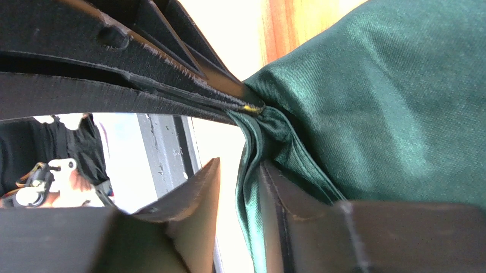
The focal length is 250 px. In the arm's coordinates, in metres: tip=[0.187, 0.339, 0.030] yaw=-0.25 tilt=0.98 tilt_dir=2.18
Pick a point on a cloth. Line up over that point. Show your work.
Cloth: at (368, 129)
Where the gripper would land: (238, 163)
Error right in the image: about 0.068 m
Error up in the image: about 0.034 m
Image right, in the arm's axes = (cos(yaw), sin(yaw)) = (cos(-0.25), sin(-0.25)) = (0.969, -0.247)
Image up, in the arm's axes = (-sin(yaw), cos(yaw)) = (0.247, 0.969)
Move = error right * image right + error up * image up = 0.068 * (0.969, -0.247) + 0.034 * (0.247, 0.969) = (0.074, 0.016) m
New position = tip + move = (0.187, 0.339) + (0.074, 0.016) = (0.261, 0.355) m
Distance to move = sqrt(0.074^2 + 0.016^2) = 0.076 m
Already lined up (within 0.02 m)? 0.076 >= 0.02, so no
